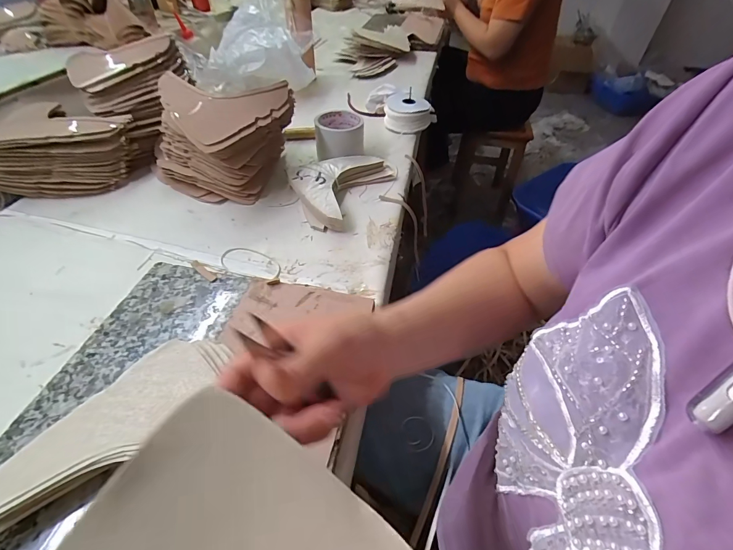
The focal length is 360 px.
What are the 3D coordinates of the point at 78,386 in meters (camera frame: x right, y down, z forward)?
(-0.269, 0.104, 0.337)

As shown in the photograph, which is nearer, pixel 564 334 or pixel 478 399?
pixel 564 334

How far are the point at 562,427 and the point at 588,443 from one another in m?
0.013

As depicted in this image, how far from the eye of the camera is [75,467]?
0.871ft

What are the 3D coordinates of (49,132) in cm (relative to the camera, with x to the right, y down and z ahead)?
(-47.0, -21.1, 53.7)

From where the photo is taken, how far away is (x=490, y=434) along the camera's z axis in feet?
1.244

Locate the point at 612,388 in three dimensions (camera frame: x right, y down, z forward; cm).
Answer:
(12.2, 5.6, 17.9)

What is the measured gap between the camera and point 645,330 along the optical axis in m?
0.180

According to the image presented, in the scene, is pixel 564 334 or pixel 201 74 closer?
pixel 564 334

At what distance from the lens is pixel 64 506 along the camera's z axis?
0.886 ft

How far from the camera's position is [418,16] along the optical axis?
159.3cm

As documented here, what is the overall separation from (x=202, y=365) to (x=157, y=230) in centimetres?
29.3

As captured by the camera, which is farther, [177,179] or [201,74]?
[201,74]

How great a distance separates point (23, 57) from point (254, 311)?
850mm

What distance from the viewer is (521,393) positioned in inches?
8.87

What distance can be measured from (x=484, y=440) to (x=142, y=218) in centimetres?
55.9

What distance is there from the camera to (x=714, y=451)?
0.486ft

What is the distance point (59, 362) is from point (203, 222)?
9.87 inches

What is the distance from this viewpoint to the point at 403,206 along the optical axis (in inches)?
23.83

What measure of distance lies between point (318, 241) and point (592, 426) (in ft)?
1.356

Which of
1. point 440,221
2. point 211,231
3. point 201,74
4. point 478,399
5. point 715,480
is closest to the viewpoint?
point 715,480

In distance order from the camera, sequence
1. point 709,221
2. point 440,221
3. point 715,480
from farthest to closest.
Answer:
point 440,221 → point 709,221 → point 715,480

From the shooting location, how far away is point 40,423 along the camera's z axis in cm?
31.3
